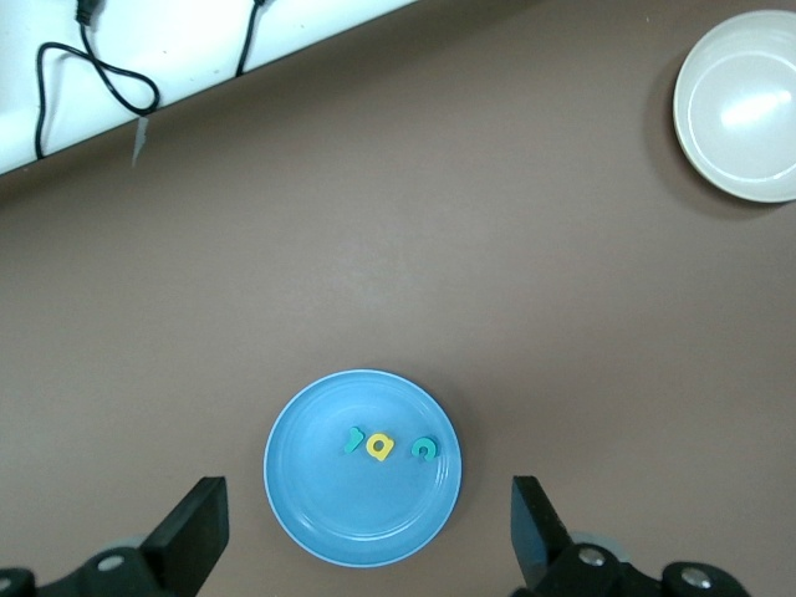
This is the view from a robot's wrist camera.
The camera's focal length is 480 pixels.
Does the TCP fall short of the blue plate @ x=361, y=510 after 100 mm along its heading? Yes
how much sideways and how much vertical for the gripper to target the blue plate @ x=361, y=510 Left 32 mm / down 180 mm
